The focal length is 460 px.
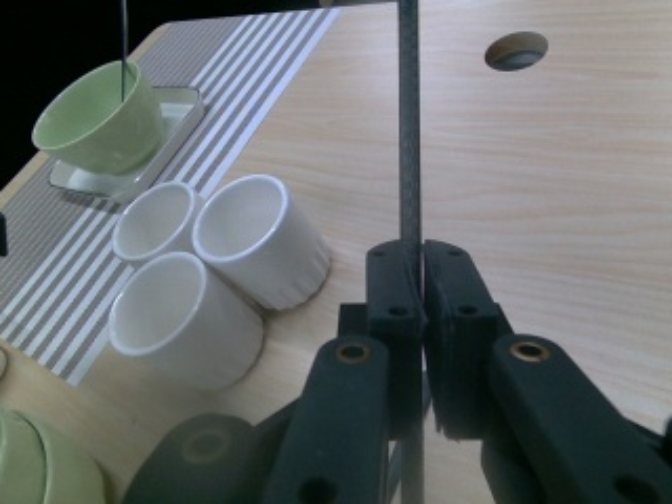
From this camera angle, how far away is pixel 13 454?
222mm

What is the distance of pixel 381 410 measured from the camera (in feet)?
0.184

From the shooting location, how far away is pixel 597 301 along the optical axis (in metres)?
0.227

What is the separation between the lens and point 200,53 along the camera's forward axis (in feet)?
1.901

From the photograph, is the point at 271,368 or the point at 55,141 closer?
the point at 271,368

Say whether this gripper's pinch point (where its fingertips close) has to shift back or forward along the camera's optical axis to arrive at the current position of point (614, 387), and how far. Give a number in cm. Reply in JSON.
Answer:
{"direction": "forward", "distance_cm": 9.2}

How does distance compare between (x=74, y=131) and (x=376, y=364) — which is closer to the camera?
(x=376, y=364)

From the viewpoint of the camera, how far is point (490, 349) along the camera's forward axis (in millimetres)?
73

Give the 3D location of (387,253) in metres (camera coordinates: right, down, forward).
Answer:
(0.011, 0.000, 0.092)

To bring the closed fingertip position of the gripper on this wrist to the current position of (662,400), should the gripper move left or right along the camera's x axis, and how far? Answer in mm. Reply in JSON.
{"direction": "right", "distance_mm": 129}

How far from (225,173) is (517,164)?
9.90 inches

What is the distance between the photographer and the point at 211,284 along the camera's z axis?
0.838 feet

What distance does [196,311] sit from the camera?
0.243 meters

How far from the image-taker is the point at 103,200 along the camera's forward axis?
1.555ft

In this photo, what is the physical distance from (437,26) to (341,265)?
0.261 m

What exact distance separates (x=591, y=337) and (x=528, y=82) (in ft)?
0.670

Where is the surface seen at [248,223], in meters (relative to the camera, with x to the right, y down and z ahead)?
(-0.056, -0.018, 0.301)

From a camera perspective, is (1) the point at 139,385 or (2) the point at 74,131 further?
(2) the point at 74,131

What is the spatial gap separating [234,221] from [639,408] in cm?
24.3

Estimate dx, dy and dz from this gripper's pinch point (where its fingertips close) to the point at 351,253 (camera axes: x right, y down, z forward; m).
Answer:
(-0.007, -0.006, 0.199)

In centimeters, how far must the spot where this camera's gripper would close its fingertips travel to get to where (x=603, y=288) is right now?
17.1

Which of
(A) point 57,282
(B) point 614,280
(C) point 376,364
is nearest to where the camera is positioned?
(C) point 376,364

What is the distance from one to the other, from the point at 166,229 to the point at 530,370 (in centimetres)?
30.5

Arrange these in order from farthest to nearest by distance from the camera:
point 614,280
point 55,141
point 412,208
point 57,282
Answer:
point 55,141 → point 57,282 → point 614,280 → point 412,208

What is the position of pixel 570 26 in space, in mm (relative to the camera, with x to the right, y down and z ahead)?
(186, -180, 346)

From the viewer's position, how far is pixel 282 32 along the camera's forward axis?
1.728 feet

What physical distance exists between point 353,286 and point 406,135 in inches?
7.73
